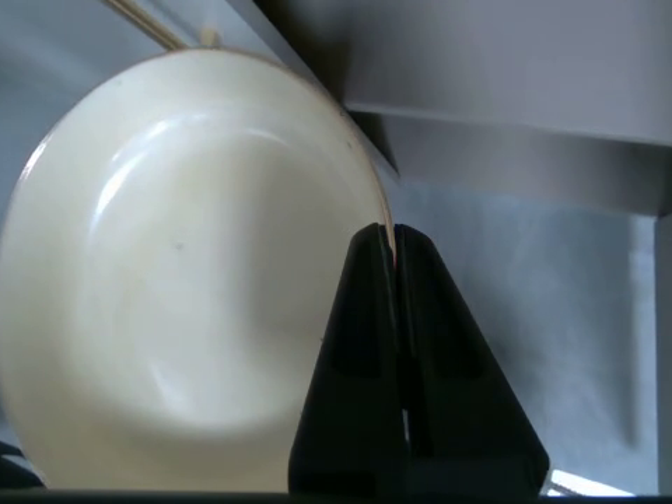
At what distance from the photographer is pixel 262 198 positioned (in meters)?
0.173

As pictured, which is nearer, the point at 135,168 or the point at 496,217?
the point at 135,168

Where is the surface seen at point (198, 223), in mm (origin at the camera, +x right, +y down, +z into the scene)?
(-54, -11, 182)

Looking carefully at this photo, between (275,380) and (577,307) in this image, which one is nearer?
(275,380)

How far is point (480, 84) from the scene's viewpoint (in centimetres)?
40.0

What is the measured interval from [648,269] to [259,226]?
792mm

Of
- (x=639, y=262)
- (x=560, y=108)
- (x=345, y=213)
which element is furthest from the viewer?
(x=639, y=262)

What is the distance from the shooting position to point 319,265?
16.5cm

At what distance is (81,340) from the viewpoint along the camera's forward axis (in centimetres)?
18.2

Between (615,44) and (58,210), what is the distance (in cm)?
41.4

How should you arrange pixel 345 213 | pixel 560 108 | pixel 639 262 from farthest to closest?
pixel 639 262
pixel 560 108
pixel 345 213

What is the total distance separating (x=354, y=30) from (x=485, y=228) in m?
0.487

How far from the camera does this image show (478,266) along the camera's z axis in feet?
2.740

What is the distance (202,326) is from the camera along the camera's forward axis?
0.180m

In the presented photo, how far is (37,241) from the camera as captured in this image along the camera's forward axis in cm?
17.9

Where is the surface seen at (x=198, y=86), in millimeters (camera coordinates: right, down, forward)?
(-50, -60, 169)

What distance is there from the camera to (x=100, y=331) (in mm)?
184

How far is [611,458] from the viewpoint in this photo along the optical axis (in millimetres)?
749

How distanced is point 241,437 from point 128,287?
0.075 meters

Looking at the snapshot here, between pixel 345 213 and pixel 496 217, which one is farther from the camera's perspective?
pixel 496 217

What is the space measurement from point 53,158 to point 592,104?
0.377m

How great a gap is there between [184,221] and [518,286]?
74.1 centimetres

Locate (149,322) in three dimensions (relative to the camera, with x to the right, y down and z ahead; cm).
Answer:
(-7.4, 2.8, 18.5)
